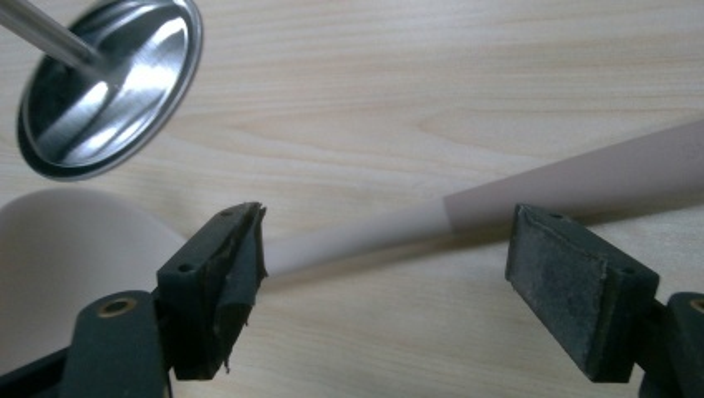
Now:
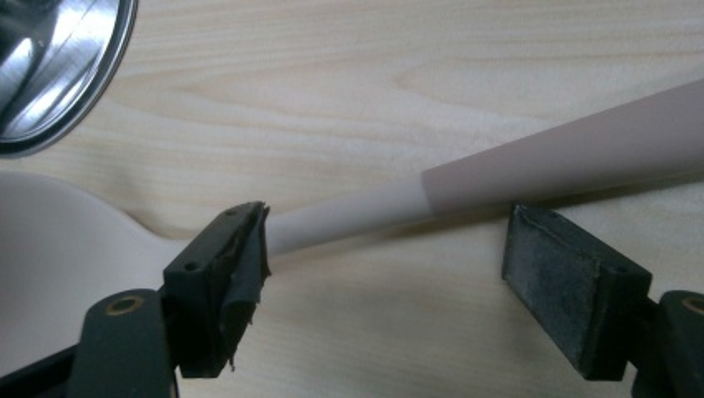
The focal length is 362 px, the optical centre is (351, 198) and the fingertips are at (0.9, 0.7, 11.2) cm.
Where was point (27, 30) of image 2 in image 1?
[103, 75]
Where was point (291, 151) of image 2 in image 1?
[326, 179]
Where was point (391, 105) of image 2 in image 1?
[413, 144]
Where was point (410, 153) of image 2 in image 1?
[429, 182]
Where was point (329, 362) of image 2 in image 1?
[355, 362]
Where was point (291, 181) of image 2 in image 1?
[325, 204]
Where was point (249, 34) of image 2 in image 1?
[294, 85]
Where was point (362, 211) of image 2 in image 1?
[391, 225]
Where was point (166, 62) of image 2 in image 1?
[221, 105]
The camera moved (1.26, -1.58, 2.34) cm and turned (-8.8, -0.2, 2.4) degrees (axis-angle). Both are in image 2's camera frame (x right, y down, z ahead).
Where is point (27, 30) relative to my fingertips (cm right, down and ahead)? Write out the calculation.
In image 1: (103, 75)
Lens distortion: small
With the camera's turn undone = (103, 75) rotated by (8.8, 0.2, -2.4) degrees = (82, 21)
Disparity in x = 82 − 27 = 55 px
Pixels from centre = 82 − 351 = -269 px
Depth = (focal length × move right − pixels from centre × move ahead) / disparity = (362 × 1.26 − (-269) × 2.34) / 55 = (456.12 − (-629.46)) / 55 = 1085.58 / 55 = 19.7 cm
Right of the camera ≈ -17.8 cm
Down from the camera ≈ -9.2 cm
From the fingertips = (right, down, depth) − fingertips = (-17.8, -9.2, 19.7) − (0.9, 0.7, 11.2) = (-18.7, -9.9, 8.5) cm
Between the fingers? no
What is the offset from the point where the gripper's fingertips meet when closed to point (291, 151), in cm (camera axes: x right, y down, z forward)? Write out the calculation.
In image 1: (326, 179)
Lens distortion: small
With the camera's turn undone = (326, 179) rotated by (8.8, 0.2, -2.4) degrees = (325, 123)
Disparity in x = 325 − 291 = 34 px
Pixels from centre = 325 − 351 = -26 px
Depth = (focal length × move right − pixels from centre × move ahead) / disparity = (362 × 1.26 − (-26) × 2.34) / 34 = (456.12 − (-60.84)) / 34 = 516.96 / 34 = 15.2 cm
Right of the camera = (x − centre x) × depth / focal length = (291 − 351) × 15.2 / 362 = -2.5 cm
Down from the camera = (y − centre y) × depth / focal length = (151 − 198) × 15.2 / 362 = -2.0 cm
From the fingertips = (right, down, depth) − fingertips = (-2.5, -2.0, 15.2) − (0.9, 0.7, 11.2) = (-3.4, -2.7, 4.0) cm
Between the fingers? no
